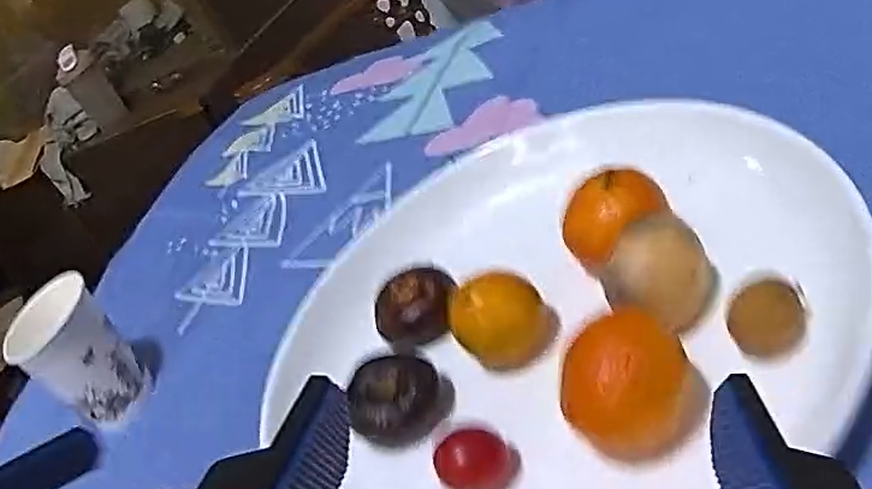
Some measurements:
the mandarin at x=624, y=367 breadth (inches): 1.8
